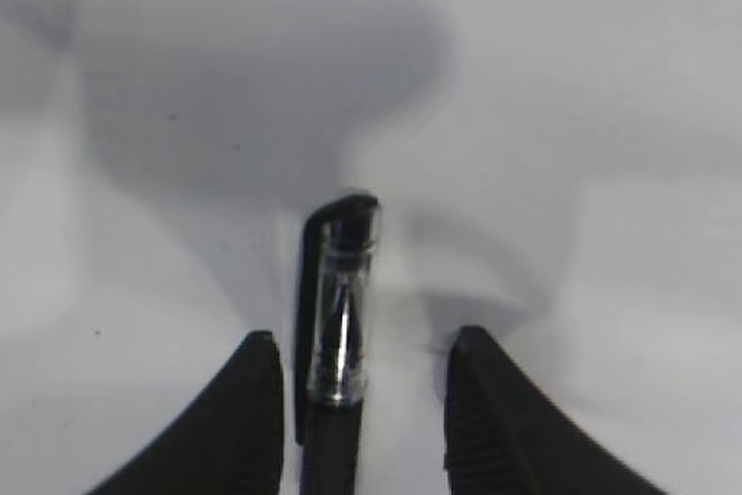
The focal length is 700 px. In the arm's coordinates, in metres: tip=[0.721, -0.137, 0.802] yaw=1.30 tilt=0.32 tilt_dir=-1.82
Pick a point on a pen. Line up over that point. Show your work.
Pen: at (331, 374)
Spot straight below the gripper: (358, 348)
Offset right in the image ≈ -0.003 m
Offset up in the image ≈ -0.003 m
Image right, in the arm's axes = (cos(yaw), sin(yaw)) = (cos(1.30), sin(1.30)) = (0.267, 0.964)
Image up, in the arm's axes = (-sin(yaw), cos(yaw)) = (-0.964, 0.267)
Move = offset right × image right + offset up × image up = -0.003 × (0.267, 0.964) + (-0.003) × (-0.964, 0.267) = (0.002, -0.004) m
Target = tip + move = (0.721, -0.137) + (0.002, -0.004) = (0.723, -0.141) m
Length of the move = √(0.002² + (-0.004)²) = 0.004 m
Lined up before the move (within 0.02 m)? 0.004 < 0.02, so yes
